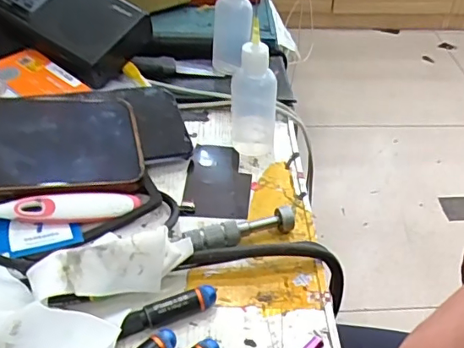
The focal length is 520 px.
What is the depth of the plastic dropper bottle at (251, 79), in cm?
39.9
